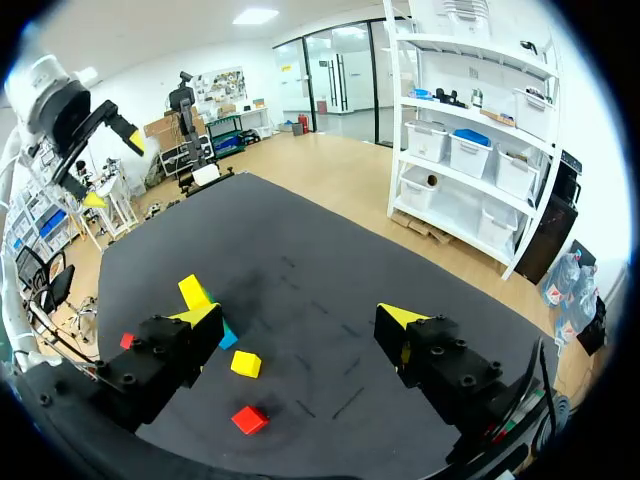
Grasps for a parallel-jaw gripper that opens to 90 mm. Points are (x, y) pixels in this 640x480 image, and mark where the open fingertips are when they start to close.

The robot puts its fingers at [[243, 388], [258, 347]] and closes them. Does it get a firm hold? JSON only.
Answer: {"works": true}

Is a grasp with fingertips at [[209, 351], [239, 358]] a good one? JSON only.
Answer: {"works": false, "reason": "finger_hits_object"}

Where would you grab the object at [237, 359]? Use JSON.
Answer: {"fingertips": [[246, 388], [254, 346]]}

